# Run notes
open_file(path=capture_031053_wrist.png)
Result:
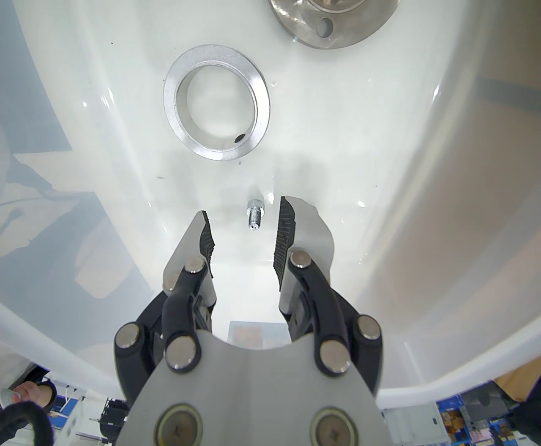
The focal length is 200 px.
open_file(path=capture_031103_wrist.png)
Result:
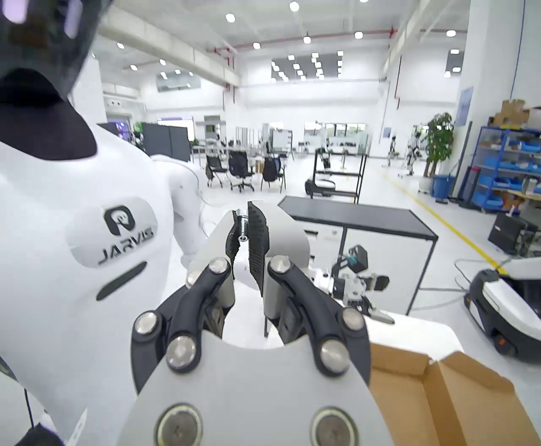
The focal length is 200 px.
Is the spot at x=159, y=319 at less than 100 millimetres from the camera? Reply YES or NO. YES
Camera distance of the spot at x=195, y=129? 6109 millimetres
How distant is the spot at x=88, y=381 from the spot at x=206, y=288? 321 millimetres
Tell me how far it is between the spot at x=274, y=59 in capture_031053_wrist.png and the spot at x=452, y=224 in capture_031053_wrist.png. 124 millimetres
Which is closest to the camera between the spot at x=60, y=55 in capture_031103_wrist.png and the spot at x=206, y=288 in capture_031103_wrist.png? The spot at x=206, y=288 in capture_031103_wrist.png
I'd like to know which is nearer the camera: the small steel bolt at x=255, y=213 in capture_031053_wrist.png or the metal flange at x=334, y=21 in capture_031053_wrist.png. The metal flange
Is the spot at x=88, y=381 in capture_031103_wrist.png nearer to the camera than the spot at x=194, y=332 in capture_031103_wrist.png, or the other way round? The spot at x=194, y=332 in capture_031103_wrist.png
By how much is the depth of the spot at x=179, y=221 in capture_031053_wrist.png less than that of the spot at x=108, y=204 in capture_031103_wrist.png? 68 millimetres
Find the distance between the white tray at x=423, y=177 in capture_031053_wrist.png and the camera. 119 millimetres
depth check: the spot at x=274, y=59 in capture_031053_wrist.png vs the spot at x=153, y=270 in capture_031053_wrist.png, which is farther The spot at x=153, y=270 in capture_031053_wrist.png
